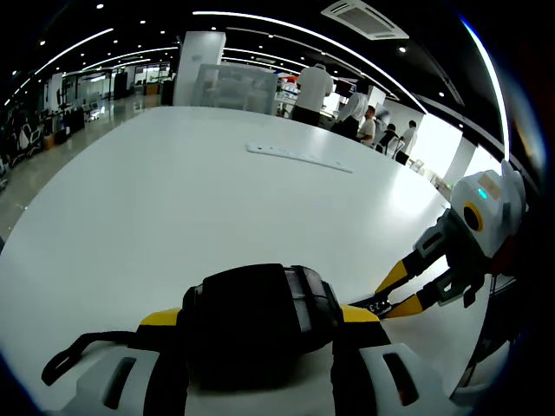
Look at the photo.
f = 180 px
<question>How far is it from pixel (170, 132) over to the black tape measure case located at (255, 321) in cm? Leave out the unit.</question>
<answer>48.8</answer>
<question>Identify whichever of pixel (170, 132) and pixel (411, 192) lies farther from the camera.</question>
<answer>pixel (411, 192)</answer>
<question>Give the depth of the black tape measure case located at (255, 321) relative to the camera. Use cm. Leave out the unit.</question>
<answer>6.6</answer>
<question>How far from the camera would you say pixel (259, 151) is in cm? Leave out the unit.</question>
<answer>37.9</answer>
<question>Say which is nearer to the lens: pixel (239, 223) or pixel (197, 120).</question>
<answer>pixel (239, 223)</answer>
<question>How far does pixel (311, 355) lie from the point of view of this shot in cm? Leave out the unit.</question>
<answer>11.4</answer>
